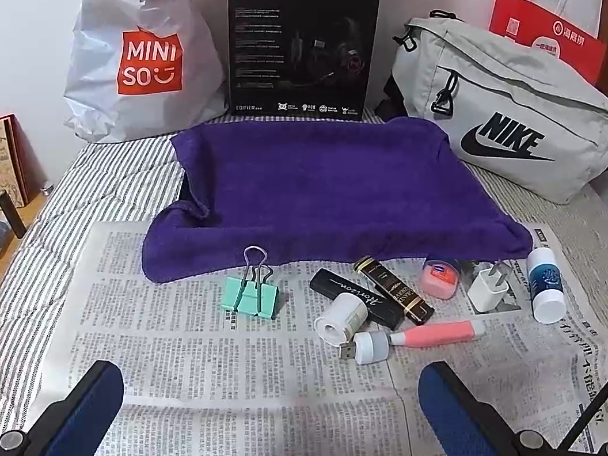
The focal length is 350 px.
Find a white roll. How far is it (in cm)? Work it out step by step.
Position in the image: (340, 317)
Edges: (324, 341), (361, 300)
Apparent size = sqrt((361 - 324)**2 + (341 - 300)**2) = 55 px
True size ~ 4.2 cm
Depth = focal length * true size / apparent size = 350 * 4.2 / 55 = 26.7 cm
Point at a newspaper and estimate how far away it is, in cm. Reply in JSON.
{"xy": [219, 381], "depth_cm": 23.7}
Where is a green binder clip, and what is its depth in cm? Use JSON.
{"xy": [249, 295], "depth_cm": 27.8}
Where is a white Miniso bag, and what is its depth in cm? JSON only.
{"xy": [139, 47], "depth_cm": 36.3}
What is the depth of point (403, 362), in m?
0.248
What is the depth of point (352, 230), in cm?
29.5
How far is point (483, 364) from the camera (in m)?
0.241
